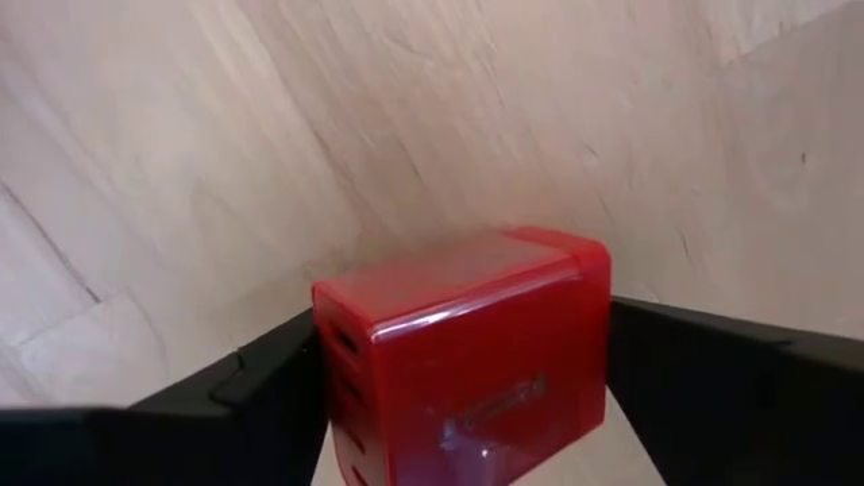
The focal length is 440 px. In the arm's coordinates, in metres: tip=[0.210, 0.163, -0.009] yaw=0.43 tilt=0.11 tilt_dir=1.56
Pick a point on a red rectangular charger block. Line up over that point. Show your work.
Red rectangular charger block: pixel (463, 328)
Going straight down, the gripper lands at: (472, 315)
Gap right in the picture ≈ -0.006 m
Gap up in the picture ≈ 0.013 m (measured parallel to the ground, though from here the point appears below the landing spot)
Picture right, in the arm's axes = (cos(yaw), sin(yaw)) = (cos(0.43), sin(0.43)) = (0.909, 0.417)
Picture up, in the arm's axes = (-sin(yaw), cos(yaw)) = (-0.417, 0.909)
Move = gap right × picture right + gap up × picture up = -0.006 × (0.909, 0.417) + 0.013 × (-0.417, 0.909) = (-0.011, 0.009) m
Goal = tip + move = (0.210, 0.163) + (-0.011, 0.009) = (0.199, 0.172) m
Distance to move = √((-0.011)² + 0.009²) = 0.014 m
Lined up already (within 0.02 m)? 0.014 < 0.02, so yes
